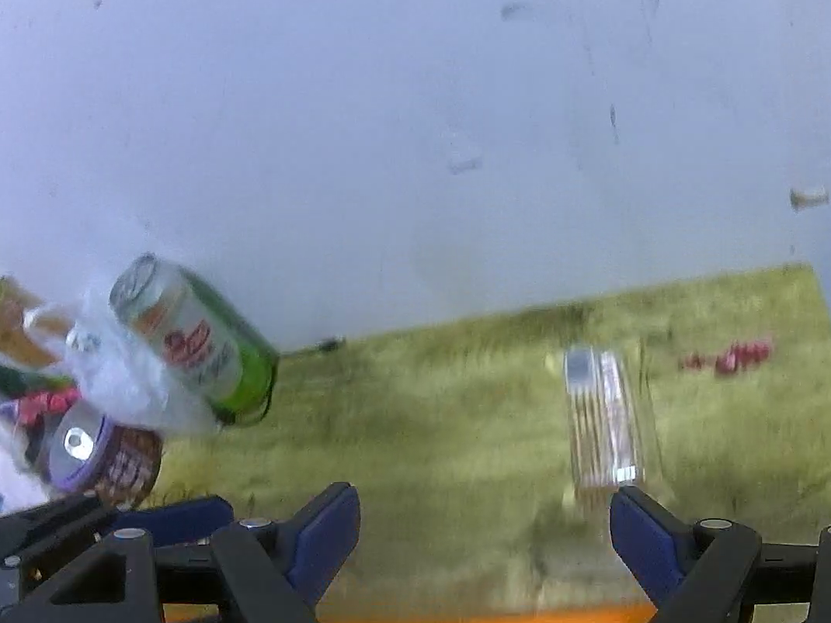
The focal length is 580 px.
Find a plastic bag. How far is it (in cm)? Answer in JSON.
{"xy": [119, 378], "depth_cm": 40.9}
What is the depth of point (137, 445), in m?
0.471
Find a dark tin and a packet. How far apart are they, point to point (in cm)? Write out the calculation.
Dark tin: pixel (103, 455), depth ≈ 43.1 cm
Packet: pixel (604, 417), depth ≈ 32.3 cm
Offset in the image plane ≈ 40.9 cm
Depth offset = 43.1 - 32.3 = 10.8 cm
Straight-line distance = √(offset in the image plane² + depth offset²) = √(40.9² + 10.8²) = 42.3 cm
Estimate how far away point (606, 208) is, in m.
0.361
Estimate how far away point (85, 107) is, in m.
0.293
